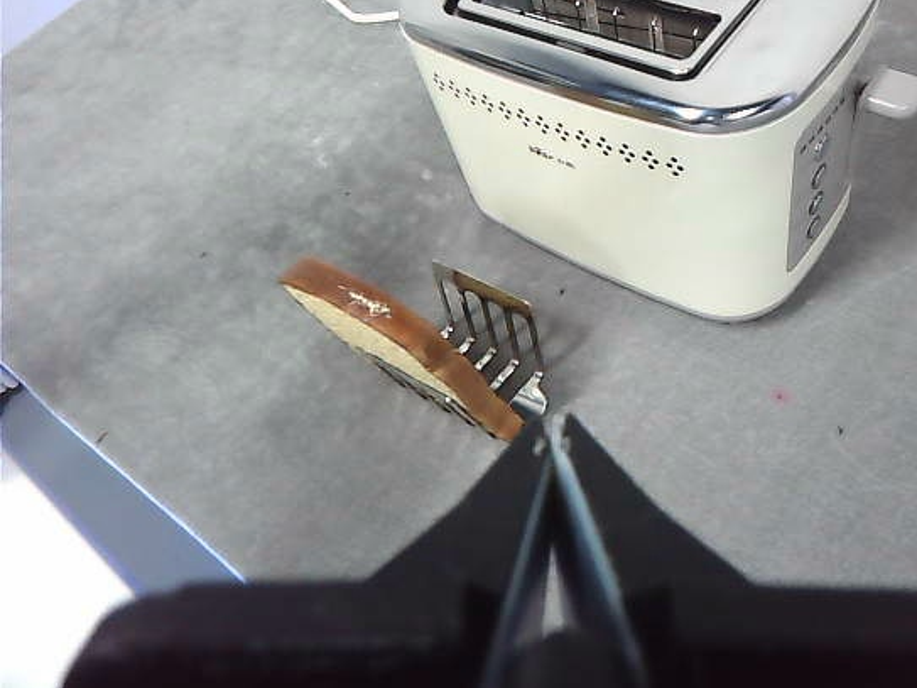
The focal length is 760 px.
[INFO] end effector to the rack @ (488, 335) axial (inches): 14.2
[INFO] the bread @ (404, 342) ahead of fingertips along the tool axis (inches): 8.5
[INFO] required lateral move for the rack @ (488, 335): left
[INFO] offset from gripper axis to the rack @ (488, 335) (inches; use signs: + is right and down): (-1.7, 5.6)
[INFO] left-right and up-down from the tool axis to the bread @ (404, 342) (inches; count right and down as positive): (-2.7, 3.1)
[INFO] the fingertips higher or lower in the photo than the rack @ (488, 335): lower
